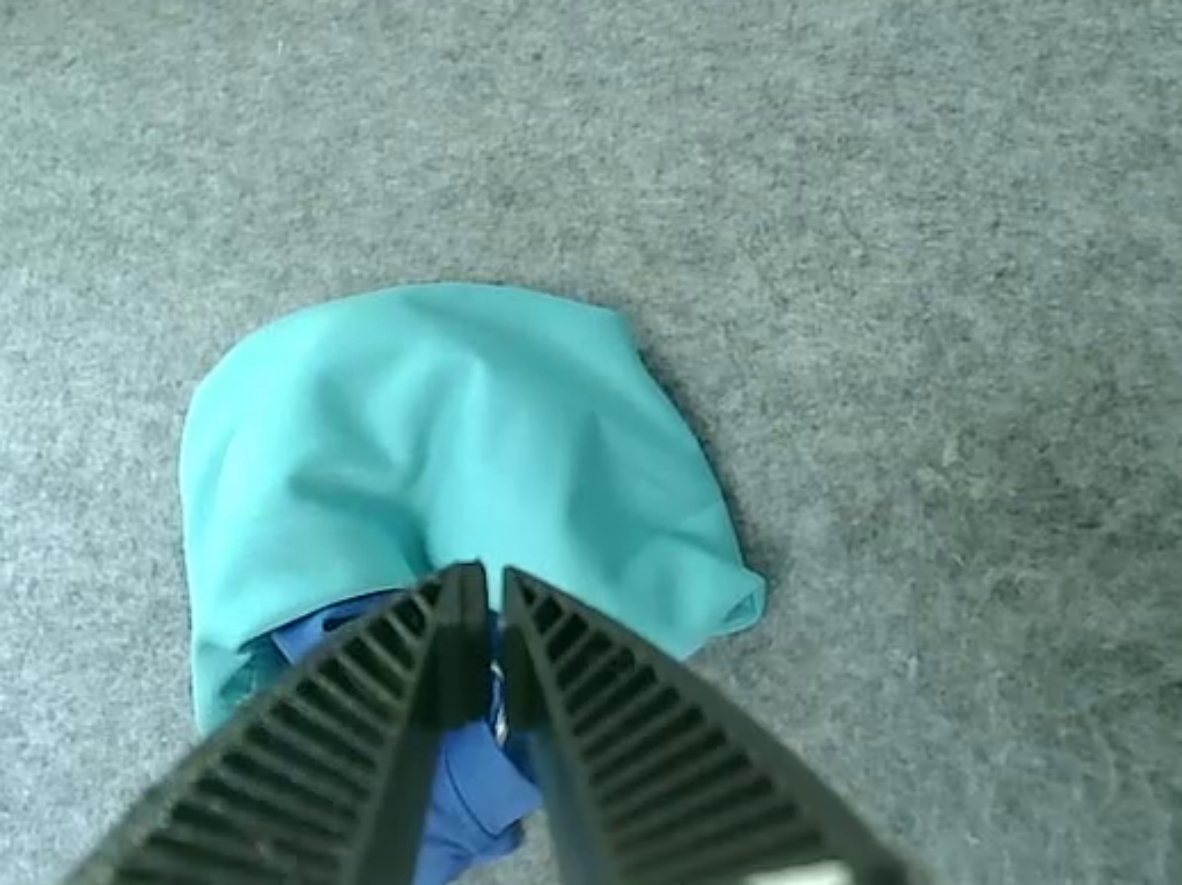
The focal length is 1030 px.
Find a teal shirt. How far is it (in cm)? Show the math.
Position in the image: (398, 434)
Endpoints: (184, 526), (698, 449)
Size in the image = √((698 - 184)² + (526 - 449)²) = 520 px
Real size ≈ 15.9 cm
Distance from the camera = focal length × real size / size in the image = 1030 × 15.9 / 520 = 31.5 cm
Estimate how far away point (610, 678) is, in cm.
11.1
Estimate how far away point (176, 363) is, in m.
0.405
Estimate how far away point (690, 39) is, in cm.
39.8
